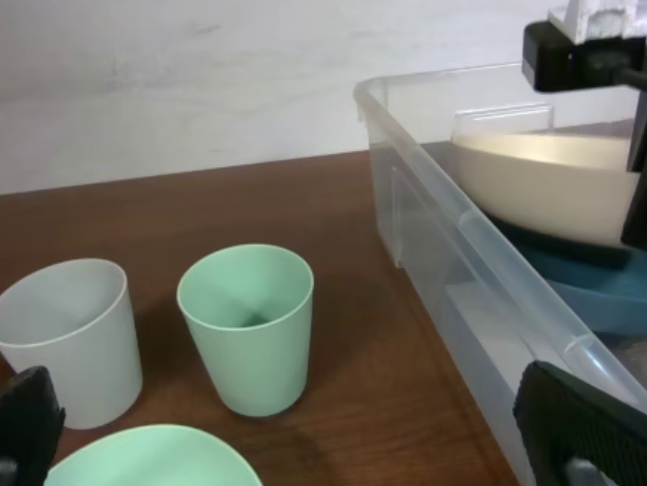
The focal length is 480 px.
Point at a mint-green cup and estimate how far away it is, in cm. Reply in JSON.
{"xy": [247, 286], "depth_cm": 31.4}
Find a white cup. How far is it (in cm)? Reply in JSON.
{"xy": [59, 320], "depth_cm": 31.1}
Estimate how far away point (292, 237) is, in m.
0.466
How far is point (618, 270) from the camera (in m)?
0.273
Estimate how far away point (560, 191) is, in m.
0.261
